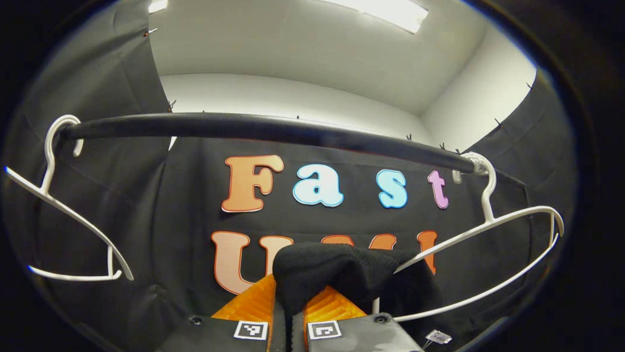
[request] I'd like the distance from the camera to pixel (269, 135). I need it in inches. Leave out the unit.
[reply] 4.5
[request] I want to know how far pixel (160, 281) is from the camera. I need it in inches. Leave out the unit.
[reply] 16.7
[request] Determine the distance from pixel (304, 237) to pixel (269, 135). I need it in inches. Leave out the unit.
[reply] 25.2
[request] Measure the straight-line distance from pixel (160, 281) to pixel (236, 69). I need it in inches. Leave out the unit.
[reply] 85.8
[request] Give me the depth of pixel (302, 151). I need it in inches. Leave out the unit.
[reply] 39.3
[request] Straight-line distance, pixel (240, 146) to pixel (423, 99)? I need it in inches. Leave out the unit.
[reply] 99.9
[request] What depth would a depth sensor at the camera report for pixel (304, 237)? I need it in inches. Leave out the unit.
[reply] 26.9
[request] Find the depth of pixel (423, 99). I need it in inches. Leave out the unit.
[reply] 84.0
